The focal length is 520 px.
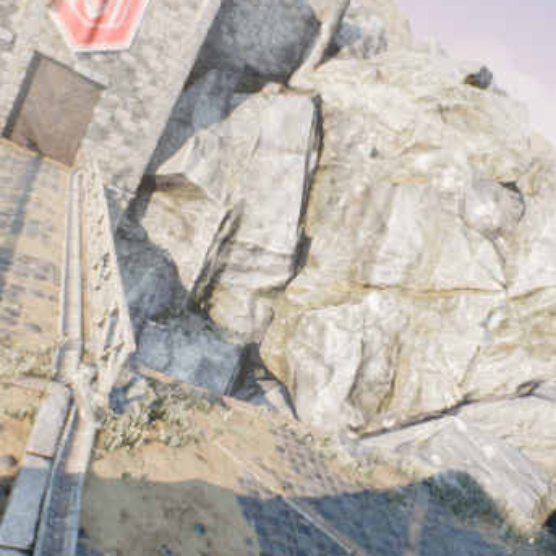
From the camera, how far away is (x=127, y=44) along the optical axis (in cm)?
2253

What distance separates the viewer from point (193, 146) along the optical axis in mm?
25578

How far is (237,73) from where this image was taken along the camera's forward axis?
27.5 meters

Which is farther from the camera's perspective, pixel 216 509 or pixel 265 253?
pixel 265 253

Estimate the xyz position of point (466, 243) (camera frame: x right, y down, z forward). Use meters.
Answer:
(8.25, -1.53, 22.57)

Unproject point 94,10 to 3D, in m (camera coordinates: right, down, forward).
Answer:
(-7.63, -11.21, 21.49)

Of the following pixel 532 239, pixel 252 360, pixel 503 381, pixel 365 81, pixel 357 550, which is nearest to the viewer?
pixel 357 550

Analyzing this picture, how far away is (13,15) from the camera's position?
20865 millimetres

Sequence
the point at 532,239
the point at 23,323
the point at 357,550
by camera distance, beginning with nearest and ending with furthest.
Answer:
1. the point at 357,550
2. the point at 23,323
3. the point at 532,239

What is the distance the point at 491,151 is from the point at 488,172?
110 cm

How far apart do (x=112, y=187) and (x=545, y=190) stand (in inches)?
799

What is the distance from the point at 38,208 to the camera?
52.2 ft

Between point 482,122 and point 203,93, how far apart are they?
15281 mm

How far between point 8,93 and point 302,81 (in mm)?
14455

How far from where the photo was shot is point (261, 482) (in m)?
8.67

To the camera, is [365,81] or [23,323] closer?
[23,323]

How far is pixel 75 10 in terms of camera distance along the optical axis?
69.8 ft

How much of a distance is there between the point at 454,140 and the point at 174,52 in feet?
47.6

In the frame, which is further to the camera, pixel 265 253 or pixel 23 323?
pixel 265 253

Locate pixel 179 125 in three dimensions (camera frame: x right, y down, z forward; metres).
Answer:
(-4.98, -7.75, 26.09)

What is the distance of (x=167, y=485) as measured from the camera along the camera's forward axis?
7.51 m

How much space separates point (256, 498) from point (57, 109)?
20535mm

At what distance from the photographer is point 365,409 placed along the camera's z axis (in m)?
21.2
